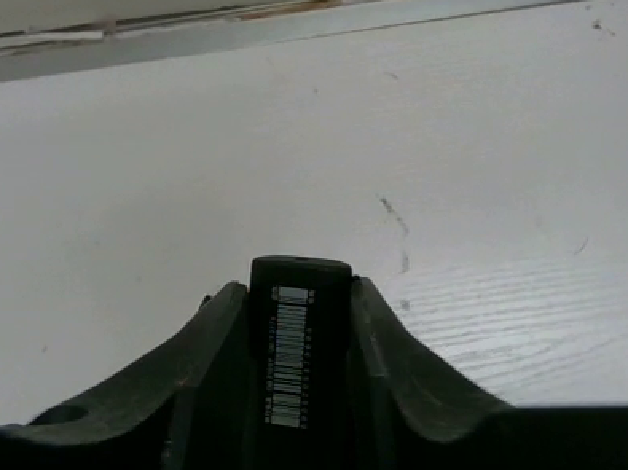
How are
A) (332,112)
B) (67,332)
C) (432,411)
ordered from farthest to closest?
(332,112), (67,332), (432,411)

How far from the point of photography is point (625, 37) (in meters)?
0.37

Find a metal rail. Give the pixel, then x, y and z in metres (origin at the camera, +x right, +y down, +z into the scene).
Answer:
(368,5), at (0.035, -0.146, 0.395)

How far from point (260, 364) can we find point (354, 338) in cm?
2.7

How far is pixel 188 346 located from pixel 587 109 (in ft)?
1.03

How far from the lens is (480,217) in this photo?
0.33 metres

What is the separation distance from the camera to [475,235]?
1.056 ft

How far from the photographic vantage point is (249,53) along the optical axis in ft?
1.22

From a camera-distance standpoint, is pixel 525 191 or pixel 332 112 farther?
pixel 332 112

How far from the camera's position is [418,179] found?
33.5 centimetres

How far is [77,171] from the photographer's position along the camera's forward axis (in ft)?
1.12

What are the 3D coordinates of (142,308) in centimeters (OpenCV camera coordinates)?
(-8.4, 3.6, 31.1)

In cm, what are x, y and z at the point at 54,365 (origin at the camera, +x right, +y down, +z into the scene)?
(-12.3, 6.2, 30.1)

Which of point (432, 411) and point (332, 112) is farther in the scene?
point (332, 112)

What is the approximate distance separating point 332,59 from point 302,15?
0.05 metres

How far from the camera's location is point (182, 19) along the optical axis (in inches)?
15.37

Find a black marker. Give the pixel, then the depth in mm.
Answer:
[292, 352], 131 mm

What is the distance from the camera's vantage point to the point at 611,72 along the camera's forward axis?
35.9 cm

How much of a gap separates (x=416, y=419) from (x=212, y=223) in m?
0.27
